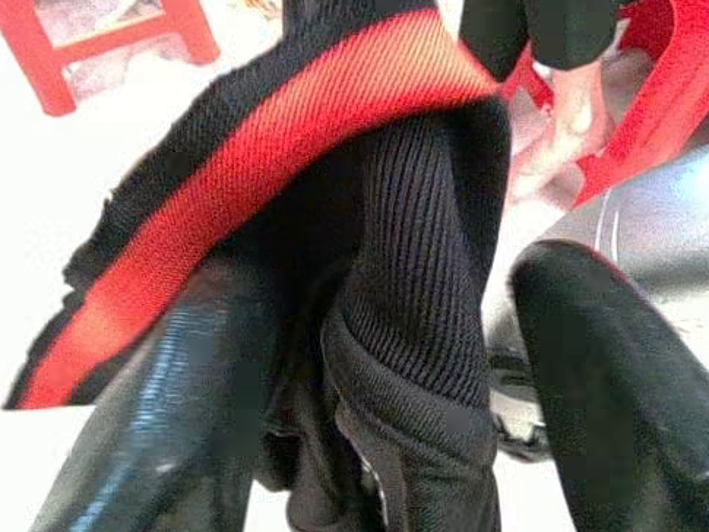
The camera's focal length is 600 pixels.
Prompt: Which is farther away in this picture, the surface at <604, 47> or the black garment seen at <382, 319>?
a. the black garment seen at <382, 319> b. the surface at <604, 47>
Response: b

Prompt: Order the surface at <424, 103> and the surface at <19, 247> by distance to the camera: which is closest?
a. the surface at <424, 103> b. the surface at <19, 247>
Response: a

Prompt: depth from camera for the surface at <167, 222>
a. 8.0 cm b. 1.4 cm c. 2.5 cm d. 4.5 cm
Response: a

Prompt: Determine whether the surface at <363, 506> or the surface at <187, 127> is closer to the camera.
a. the surface at <363, 506> b. the surface at <187, 127>
Response: b

Prompt: What depth does the camera see the surface at <414, 363> at?
a. 14.7 cm b. 4.4 cm c. 8.0 cm d. 26.9 cm
Response: c

Prompt: Measure the straight-line distance from the black garment seen at <382, 319> to the surface at <167, 222>.
a. 1.4 cm b. 3.2 cm c. 7.0 cm d. 15.3 cm
Response: b

